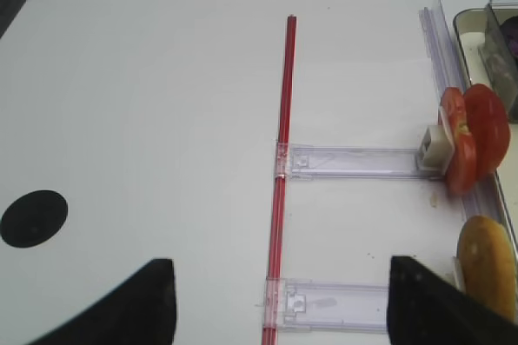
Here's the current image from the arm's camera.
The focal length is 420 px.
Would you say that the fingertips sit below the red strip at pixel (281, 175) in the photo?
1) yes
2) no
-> 1)
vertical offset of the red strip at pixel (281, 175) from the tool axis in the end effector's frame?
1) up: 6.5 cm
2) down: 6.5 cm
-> 2)
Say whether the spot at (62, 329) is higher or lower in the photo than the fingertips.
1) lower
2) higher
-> 1)
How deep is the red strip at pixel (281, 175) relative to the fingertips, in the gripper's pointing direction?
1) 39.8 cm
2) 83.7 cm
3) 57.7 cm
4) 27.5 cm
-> 4)
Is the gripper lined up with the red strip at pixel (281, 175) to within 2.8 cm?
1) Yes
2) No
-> 2)
